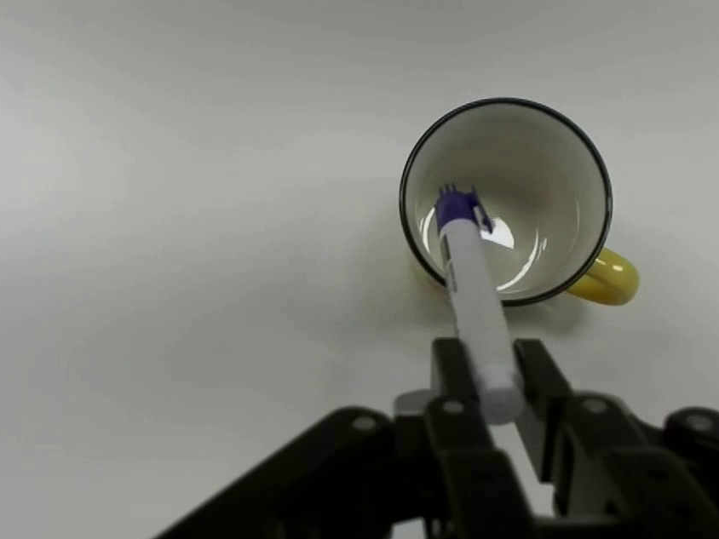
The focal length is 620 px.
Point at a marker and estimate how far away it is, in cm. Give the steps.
Position in the image: (475, 303)
Edges: (453, 308), (499, 299)
Span in the image = √((499 - 453)² + (308 - 299)²) = 47 px
Physical span ≈ 1.4 cm
Distance from the camera = focal length × physical span / span in the image = 620 × 1.4 / 47 = 18.5 cm
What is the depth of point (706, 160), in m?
0.362
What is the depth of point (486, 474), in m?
0.098
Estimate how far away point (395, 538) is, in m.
0.335
